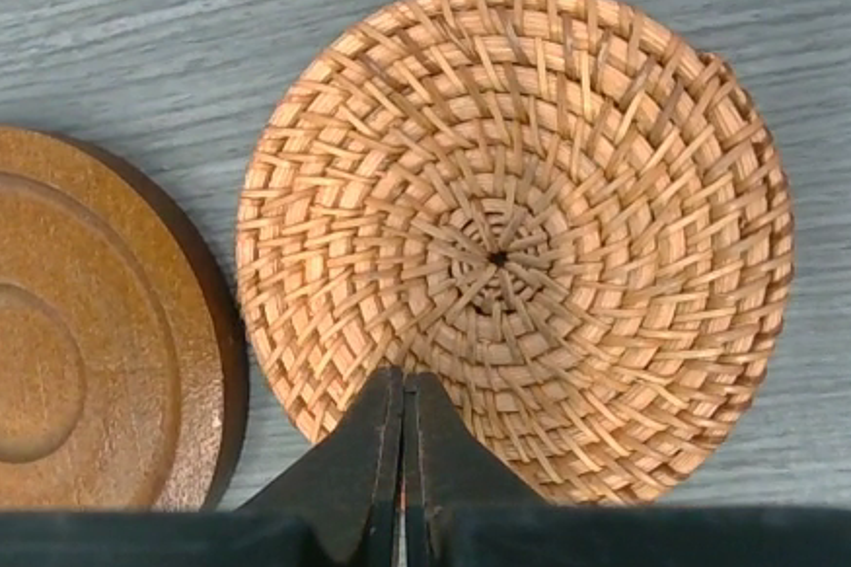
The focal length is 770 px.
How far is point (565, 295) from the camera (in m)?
0.145
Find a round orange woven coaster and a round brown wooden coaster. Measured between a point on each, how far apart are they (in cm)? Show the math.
Round orange woven coaster: pixel (517, 197), depth ≈ 14.5 cm
Round brown wooden coaster: pixel (20, 324), depth ≈ 16.9 cm
Difference across the image ≈ 11.0 cm
Depth difference = 16.9 − 14.5 = 2.4 cm
Distance = √(difference across the image² + depth difference²) = √(11.0² + 2.4²) = 11.3 cm
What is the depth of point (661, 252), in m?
0.140
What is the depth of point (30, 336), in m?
0.169
